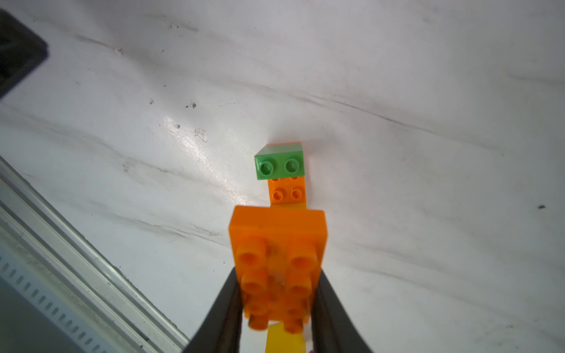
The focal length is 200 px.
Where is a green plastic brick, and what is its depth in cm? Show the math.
Pixel: (279, 161)
Edges: (255, 163), (303, 159)
Size in the image = sqrt((303 - 255)^2 + (163 - 159)^2) = 48 px
True size: about 3.1 cm
Distance from the camera = focal length * true size / size in the image = 200 * 3.1 / 48 = 12.9 cm
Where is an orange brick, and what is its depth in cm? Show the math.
Pixel: (279, 238)
Edges: (235, 267), (320, 272)
Size in the image = sqrt((320 - 235)^2 + (272 - 267)^2) = 85 px
True size: about 3.0 cm
Distance from the camera = focal length * true size / size in the image = 200 * 3.0 / 85 = 7.1 cm
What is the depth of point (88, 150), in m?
0.19
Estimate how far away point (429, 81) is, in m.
0.15
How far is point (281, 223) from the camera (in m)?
0.07
